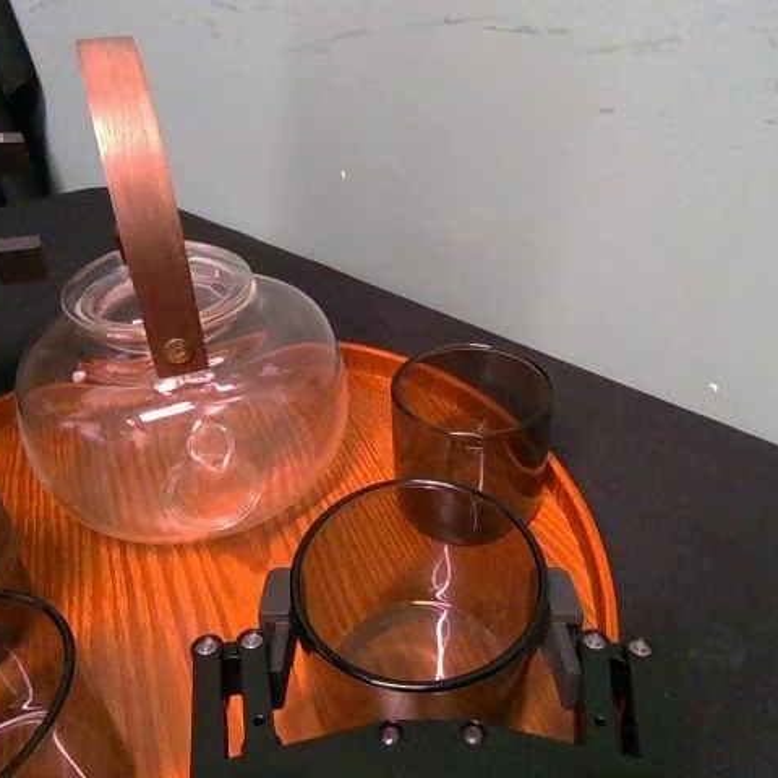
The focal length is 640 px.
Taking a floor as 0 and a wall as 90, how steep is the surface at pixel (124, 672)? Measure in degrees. around 0 degrees
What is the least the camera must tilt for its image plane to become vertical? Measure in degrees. around 33 degrees
